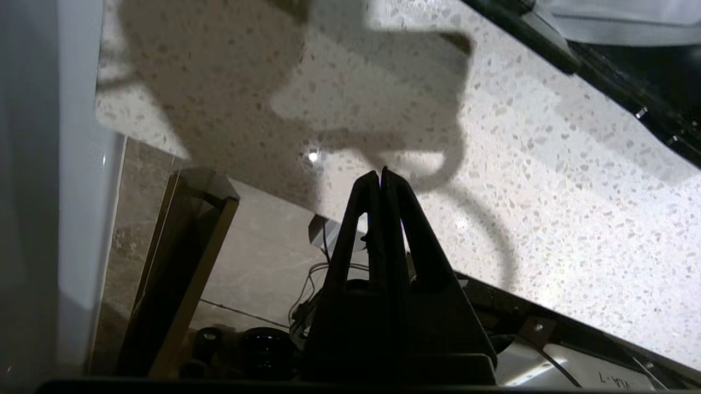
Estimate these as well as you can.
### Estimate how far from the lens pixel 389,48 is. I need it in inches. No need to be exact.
That's 6 in.

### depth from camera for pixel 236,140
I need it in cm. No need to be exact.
It's roughly 17 cm from the lens.

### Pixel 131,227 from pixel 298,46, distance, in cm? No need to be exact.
Looks like 53 cm.

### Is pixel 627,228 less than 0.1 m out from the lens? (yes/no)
no

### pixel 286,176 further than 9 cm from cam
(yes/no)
yes

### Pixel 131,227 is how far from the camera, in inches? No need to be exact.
Maybe 22 in.

